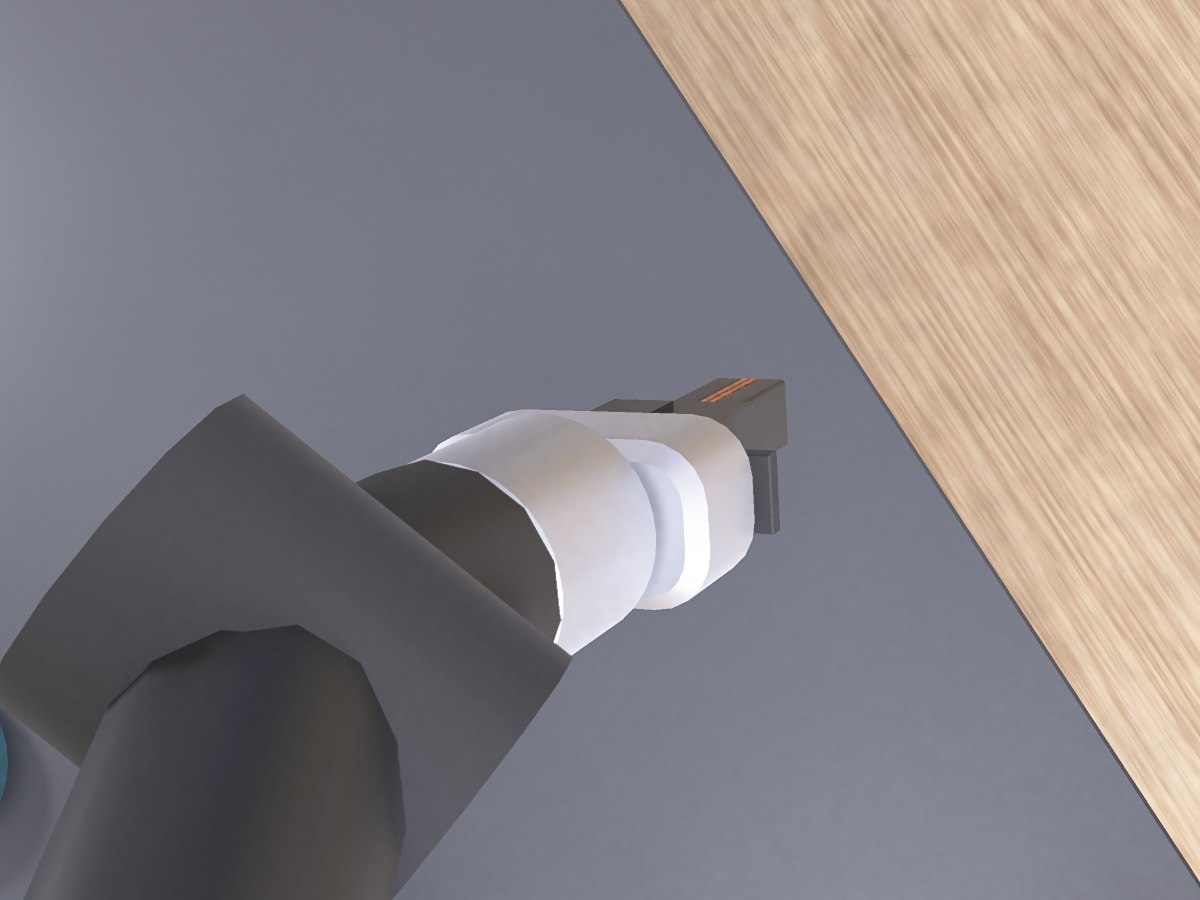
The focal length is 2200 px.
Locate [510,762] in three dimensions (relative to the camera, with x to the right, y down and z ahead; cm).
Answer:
(-4.2, 14.5, 102.2)

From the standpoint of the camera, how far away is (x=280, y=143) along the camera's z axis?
1.022m

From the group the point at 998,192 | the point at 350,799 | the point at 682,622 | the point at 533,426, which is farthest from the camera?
the point at 998,192

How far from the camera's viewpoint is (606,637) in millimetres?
1022

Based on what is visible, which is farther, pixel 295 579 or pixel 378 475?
pixel 378 475

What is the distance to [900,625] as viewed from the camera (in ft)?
3.352

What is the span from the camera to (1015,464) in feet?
6.427

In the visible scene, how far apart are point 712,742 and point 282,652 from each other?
609mm

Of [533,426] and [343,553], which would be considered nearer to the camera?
[343,553]

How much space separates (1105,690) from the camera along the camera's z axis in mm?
1959

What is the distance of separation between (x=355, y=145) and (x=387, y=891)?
0.650m

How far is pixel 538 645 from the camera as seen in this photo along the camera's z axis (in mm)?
469

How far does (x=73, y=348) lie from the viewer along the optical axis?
1.022m

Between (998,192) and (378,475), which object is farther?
(998,192)

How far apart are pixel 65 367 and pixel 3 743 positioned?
176 mm

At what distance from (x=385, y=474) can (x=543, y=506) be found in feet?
0.128

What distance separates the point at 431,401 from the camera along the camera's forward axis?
1.022m

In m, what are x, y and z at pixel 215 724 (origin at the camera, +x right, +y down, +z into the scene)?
(-0.071, 0.051, 0.410)

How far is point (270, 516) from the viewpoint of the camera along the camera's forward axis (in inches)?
17.64

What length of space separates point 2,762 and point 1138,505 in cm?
121.4

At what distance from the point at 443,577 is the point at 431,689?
1.22 inches

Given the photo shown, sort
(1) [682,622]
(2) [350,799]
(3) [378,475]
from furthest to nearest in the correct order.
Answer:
(1) [682,622] > (3) [378,475] > (2) [350,799]

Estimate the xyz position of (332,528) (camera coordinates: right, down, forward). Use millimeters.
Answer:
(-55, 16, 454)
